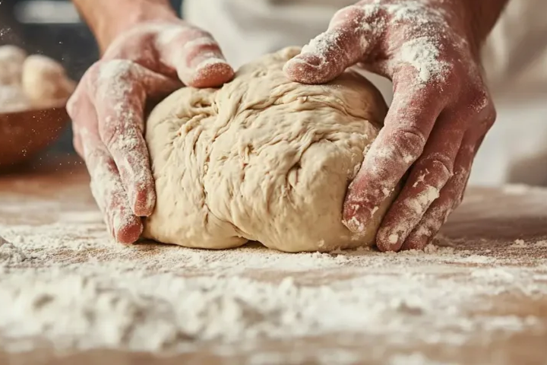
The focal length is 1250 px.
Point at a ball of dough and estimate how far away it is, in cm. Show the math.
Pixel: (260, 160)
Endpoints: (156, 188), (380, 125)
Size in pixels = sqrt((380 - 156)^2 + (188 - 125)^2) = 233 px
Real size ≈ 15.5 cm
Depth = focal length * real size / size in pixels = 1250 * 15.5 / 233 = 83.2 cm
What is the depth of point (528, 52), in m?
1.162
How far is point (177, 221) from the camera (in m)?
0.830
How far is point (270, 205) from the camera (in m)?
0.808
